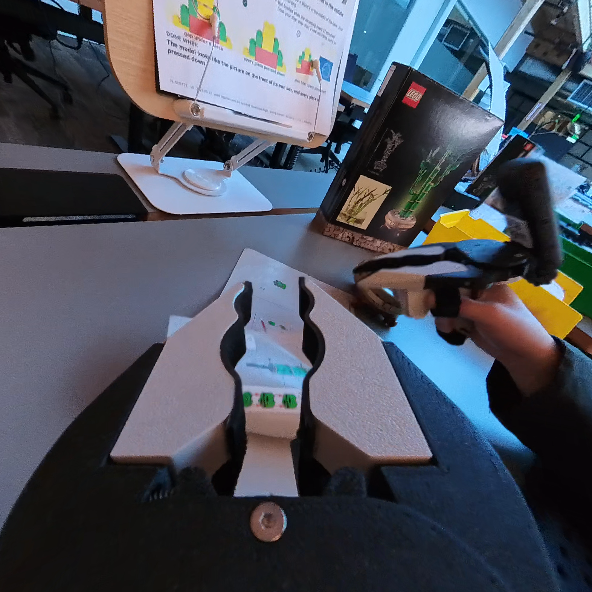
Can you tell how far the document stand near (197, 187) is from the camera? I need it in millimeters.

It's 491 millimeters away.

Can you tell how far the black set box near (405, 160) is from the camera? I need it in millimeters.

It's 509 millimeters away.

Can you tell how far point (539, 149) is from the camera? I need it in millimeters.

It's 1227 millimeters away.

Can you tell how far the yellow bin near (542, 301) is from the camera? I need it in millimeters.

It's 540 millimeters away.

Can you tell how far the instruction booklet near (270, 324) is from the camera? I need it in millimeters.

It's 329 millimeters away.

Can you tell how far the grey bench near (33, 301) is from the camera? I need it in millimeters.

It's 246 millimeters away.

